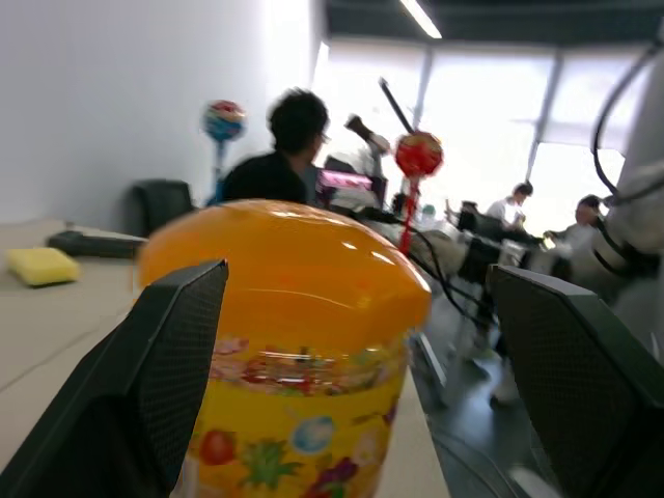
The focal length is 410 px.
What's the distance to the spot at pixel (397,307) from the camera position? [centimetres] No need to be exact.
17 cm or so.
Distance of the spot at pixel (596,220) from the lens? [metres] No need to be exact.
That's 0.40 m.
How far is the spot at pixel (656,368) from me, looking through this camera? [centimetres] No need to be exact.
Depth: 6 cm.
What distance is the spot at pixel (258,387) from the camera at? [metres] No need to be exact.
Depth: 0.15 m.
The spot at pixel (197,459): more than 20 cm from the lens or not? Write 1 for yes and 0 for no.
0
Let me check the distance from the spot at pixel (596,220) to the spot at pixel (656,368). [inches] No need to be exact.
I'd say 16 in.
